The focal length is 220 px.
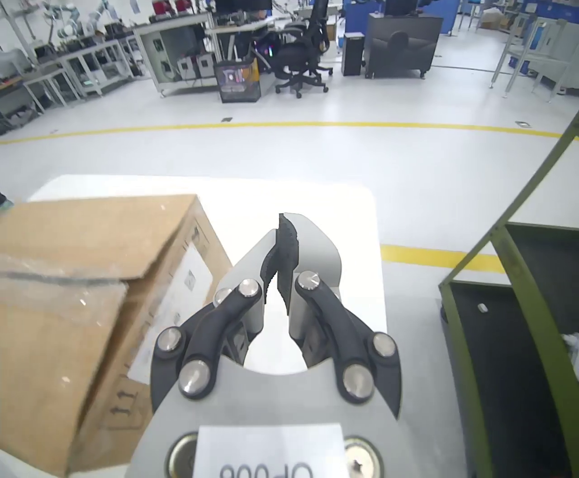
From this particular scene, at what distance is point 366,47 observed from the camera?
107.00 inches

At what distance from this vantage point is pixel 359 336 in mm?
74

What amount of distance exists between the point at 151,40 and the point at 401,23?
3.194 m

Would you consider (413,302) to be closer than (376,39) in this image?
Yes

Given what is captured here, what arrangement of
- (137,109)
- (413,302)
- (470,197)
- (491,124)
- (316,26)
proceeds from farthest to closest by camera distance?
(137,109) > (316,26) > (491,124) > (470,197) > (413,302)

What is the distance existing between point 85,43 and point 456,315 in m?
6.114

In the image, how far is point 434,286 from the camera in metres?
0.914

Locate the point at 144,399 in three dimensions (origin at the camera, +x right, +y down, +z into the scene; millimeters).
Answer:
(-115, 141, 177)

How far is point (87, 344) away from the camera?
14.9 centimetres

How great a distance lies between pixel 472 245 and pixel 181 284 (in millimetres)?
1329

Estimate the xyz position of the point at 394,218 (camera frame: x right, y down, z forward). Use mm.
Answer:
(636, -83, 1194)

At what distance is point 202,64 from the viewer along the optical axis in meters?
2.838

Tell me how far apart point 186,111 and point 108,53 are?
10.474 ft

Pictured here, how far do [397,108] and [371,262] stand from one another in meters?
2.471

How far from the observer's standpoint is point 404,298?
894 millimetres

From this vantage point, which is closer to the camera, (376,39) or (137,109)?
(376,39)

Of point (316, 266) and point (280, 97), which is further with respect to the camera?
point (280, 97)

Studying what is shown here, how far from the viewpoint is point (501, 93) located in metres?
2.220

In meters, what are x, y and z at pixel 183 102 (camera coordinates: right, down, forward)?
(-1.318, -1.800, 2.912)

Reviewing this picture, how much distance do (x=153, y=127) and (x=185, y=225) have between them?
2.836 metres

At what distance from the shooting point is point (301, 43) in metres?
2.358

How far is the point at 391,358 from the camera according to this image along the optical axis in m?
0.066

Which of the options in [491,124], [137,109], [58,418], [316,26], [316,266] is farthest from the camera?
[137,109]
